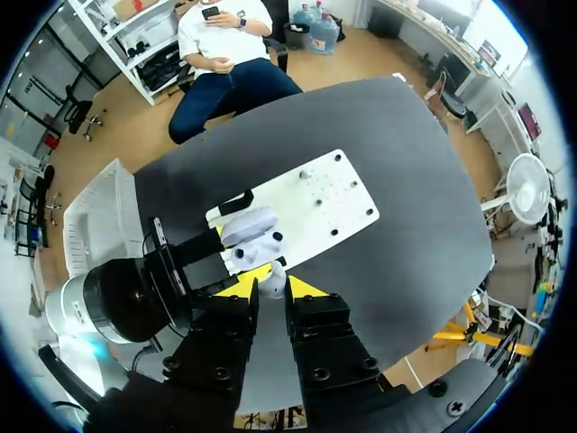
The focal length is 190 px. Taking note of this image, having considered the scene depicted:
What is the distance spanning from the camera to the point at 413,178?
345 mm

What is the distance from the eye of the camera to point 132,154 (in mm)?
1305

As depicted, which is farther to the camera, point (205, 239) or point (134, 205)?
point (134, 205)

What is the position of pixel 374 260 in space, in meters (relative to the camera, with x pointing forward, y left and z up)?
(0.318, -0.181, -0.094)

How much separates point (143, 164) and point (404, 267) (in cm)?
174.4

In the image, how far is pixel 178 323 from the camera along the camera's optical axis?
0.138m

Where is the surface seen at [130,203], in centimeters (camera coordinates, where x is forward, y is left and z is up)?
(34.4, 34.1, 1.6)

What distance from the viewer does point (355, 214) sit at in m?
0.332

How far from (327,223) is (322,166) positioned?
0.361 ft

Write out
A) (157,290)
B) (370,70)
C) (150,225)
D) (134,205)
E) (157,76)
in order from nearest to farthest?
(157,290)
(150,225)
(134,205)
(157,76)
(370,70)

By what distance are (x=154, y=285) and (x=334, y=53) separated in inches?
87.29

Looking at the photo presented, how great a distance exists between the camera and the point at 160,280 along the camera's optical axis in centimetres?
14.3

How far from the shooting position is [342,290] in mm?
311

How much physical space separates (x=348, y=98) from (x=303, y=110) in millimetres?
128

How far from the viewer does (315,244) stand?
0.327 metres

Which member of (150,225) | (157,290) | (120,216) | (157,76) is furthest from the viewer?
(157,76)

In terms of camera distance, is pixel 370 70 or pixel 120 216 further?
pixel 370 70

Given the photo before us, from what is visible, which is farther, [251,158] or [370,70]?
[370,70]

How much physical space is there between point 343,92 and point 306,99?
0.108m

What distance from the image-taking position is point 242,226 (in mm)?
138

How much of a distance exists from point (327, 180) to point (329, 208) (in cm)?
5.4

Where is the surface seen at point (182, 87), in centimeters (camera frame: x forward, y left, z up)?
(72.6, 48.2, 62.2)

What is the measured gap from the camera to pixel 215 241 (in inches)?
6.14
